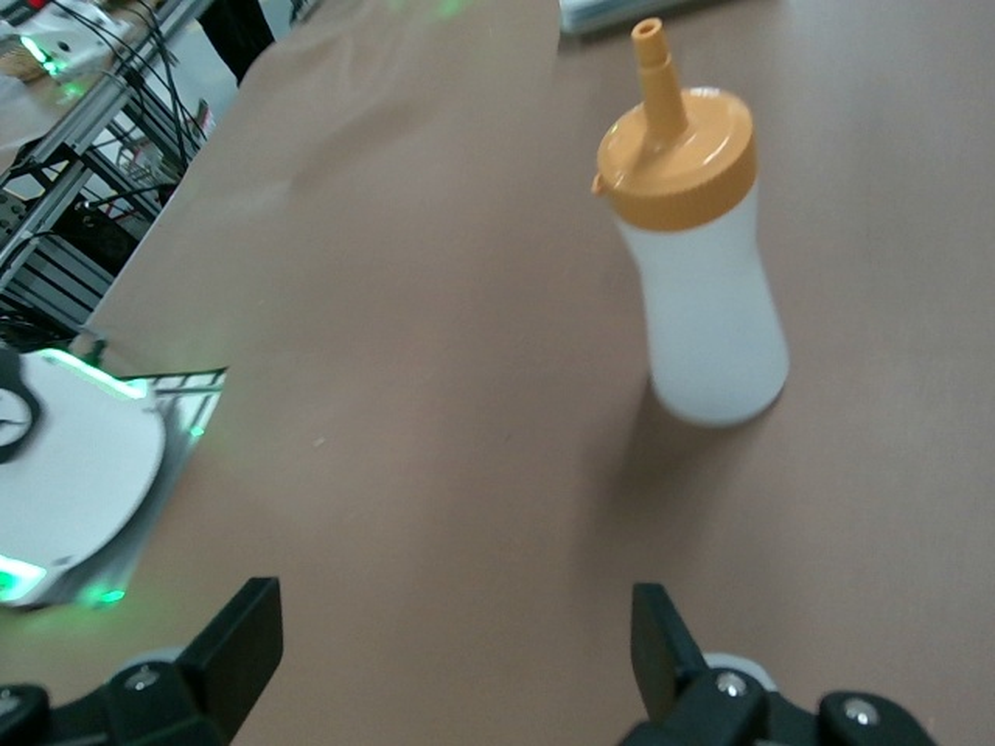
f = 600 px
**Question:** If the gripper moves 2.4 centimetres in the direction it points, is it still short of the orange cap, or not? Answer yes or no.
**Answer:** Yes

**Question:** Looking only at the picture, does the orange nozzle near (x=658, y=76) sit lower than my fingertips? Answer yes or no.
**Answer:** No

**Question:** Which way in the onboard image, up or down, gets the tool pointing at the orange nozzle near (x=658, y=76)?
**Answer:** up

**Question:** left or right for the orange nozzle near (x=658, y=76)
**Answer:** right

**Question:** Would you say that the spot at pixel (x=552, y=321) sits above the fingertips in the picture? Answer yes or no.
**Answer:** Yes

